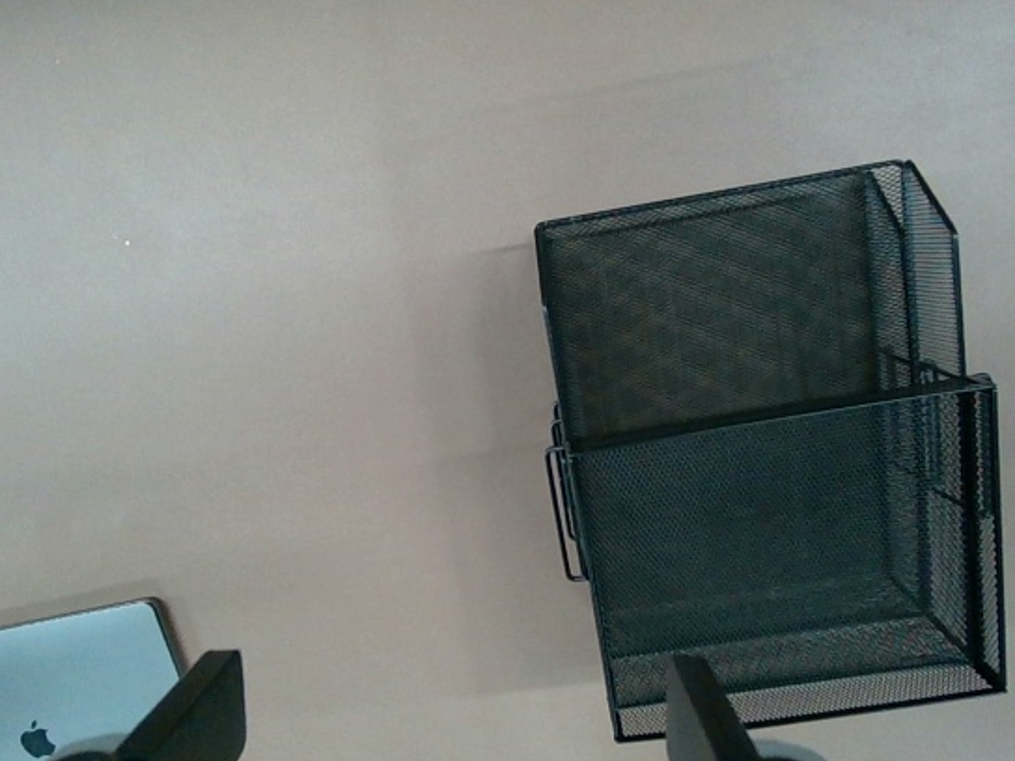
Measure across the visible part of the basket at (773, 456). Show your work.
Physical size: about 36.8 cm
Opposite edges: (736, 190), (813, 716)
Size in the image = sqrt((813 - 736)^2 + (716 - 190)^2) = 532 px
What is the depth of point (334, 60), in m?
0.524
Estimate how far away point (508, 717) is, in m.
0.635
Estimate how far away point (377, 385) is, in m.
0.576
